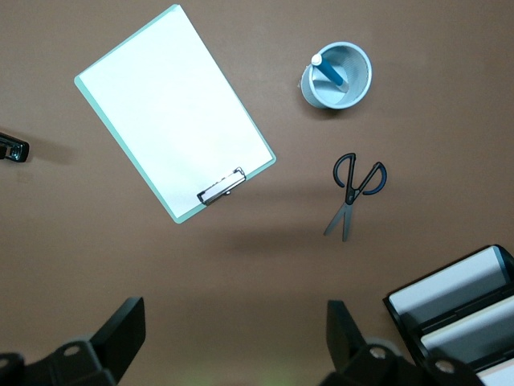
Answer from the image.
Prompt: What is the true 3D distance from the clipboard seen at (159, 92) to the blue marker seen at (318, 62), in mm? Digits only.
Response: 278

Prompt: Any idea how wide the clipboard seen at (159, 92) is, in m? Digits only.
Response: 0.307

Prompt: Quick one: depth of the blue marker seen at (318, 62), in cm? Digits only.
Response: 41.4

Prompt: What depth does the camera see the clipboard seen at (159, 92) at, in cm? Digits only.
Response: 53.3

